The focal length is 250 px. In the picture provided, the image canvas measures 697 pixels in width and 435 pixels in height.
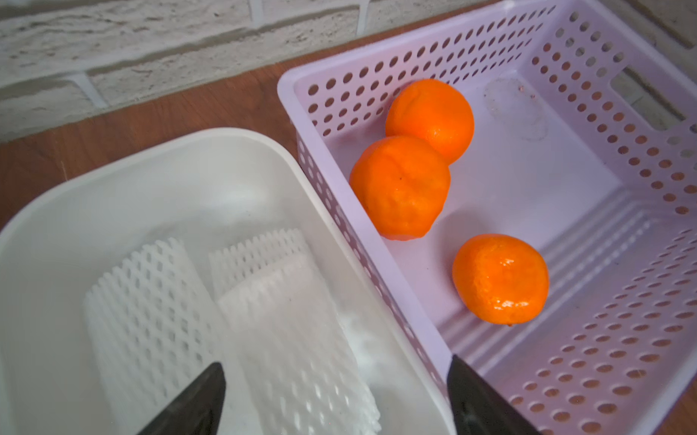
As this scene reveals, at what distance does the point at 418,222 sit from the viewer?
17.9cm

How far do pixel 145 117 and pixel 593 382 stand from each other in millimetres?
414

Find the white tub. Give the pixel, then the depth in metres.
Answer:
(99, 180), 0.140 metres

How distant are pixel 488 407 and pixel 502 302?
131 millimetres

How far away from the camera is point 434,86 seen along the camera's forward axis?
0.225m

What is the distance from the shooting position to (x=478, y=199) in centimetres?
25.7

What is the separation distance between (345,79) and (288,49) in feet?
0.468

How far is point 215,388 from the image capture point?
0.081 m

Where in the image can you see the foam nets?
(288, 325)

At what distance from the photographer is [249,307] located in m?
0.157

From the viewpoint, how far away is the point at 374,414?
141mm

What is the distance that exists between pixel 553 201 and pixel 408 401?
0.248 metres

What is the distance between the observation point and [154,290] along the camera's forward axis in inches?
5.79

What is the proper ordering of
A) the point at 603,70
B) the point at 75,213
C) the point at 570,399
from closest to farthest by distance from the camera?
the point at 75,213
the point at 570,399
the point at 603,70

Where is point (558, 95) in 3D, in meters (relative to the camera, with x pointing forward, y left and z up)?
(0.315, -0.248, 0.135)

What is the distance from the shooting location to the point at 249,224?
0.191 metres

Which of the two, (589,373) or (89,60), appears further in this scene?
(89,60)

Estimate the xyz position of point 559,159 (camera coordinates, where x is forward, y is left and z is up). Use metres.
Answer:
(0.295, -0.236, 0.061)

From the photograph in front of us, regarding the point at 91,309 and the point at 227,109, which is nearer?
the point at 91,309
